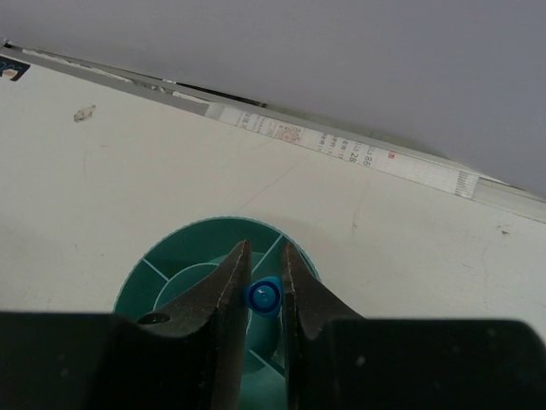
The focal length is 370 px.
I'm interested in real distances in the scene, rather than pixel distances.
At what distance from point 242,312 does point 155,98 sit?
44.2 centimetres

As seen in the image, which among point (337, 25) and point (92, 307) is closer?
point (337, 25)

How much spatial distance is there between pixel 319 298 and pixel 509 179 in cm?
36.6

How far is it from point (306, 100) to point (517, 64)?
0.708ft

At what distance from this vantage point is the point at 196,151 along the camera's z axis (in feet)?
1.419

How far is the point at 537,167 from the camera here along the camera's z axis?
33.8 centimetres

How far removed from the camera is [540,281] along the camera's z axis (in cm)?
30.2

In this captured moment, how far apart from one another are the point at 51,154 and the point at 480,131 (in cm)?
49.0

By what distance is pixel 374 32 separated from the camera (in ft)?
0.996

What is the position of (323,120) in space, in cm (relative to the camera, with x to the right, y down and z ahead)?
(6.1, -10.1, 44.7)

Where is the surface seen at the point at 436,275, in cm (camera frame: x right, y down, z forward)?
(14.4, 6.2, 32.0)

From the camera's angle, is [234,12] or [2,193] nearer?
[234,12]

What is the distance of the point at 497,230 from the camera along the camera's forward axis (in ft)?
1.077

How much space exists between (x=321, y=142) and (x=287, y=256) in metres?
0.311

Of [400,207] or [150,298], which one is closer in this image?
[150,298]

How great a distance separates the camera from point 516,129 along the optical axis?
1.038 feet

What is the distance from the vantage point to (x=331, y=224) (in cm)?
36.0

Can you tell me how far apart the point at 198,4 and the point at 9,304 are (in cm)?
36.0

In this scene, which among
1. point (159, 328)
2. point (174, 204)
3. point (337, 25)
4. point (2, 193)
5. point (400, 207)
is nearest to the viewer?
point (159, 328)

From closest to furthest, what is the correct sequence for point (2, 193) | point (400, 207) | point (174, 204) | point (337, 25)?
point (337, 25) < point (400, 207) < point (174, 204) < point (2, 193)

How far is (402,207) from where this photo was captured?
355 millimetres

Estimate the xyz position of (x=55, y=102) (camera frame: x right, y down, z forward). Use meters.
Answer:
(-0.300, -0.141, 0.516)

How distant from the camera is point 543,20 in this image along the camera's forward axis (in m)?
0.234
